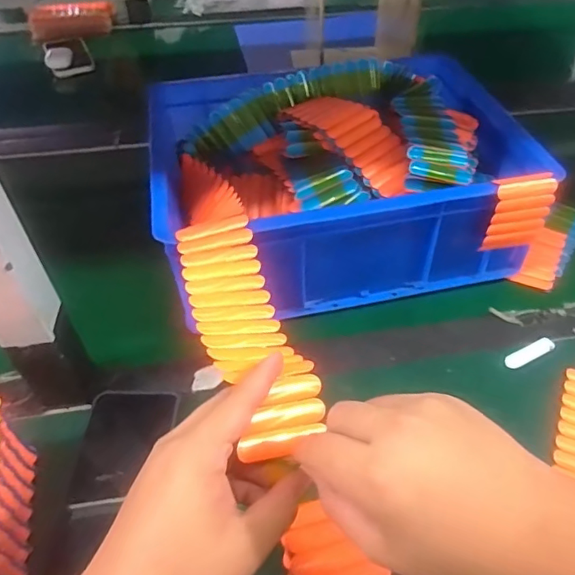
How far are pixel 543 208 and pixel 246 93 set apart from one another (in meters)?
0.376

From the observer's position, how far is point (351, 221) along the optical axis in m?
0.498

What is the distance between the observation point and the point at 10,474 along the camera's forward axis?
1.376 feet

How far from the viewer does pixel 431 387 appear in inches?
19.86

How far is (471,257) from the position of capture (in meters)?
0.565

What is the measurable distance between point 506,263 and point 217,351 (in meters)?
0.380

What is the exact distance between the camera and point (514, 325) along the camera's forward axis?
55.9cm

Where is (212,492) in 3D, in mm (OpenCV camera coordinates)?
(-37, 101, 269)

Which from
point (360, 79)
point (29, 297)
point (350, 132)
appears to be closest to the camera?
point (29, 297)

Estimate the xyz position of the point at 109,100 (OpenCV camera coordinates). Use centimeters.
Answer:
(-32.1, -33.9, 94.7)

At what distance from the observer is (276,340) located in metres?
0.386

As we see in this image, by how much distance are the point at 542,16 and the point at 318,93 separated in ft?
4.659

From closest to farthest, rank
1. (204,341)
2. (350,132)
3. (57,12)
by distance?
1. (204,341)
2. (350,132)
3. (57,12)

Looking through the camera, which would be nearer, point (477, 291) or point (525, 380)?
point (525, 380)

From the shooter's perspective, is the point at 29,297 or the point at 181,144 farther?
the point at 181,144

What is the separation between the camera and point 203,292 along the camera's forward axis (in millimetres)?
419

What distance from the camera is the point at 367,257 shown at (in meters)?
0.545

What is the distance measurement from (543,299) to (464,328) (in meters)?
0.107

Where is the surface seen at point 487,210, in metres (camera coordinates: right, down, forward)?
(0.197, -0.076, 0.500)

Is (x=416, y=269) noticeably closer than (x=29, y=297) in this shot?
No

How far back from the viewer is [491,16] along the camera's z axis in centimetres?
176.0

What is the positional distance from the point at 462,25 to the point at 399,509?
1981mm

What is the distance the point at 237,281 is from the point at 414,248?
8.29 inches
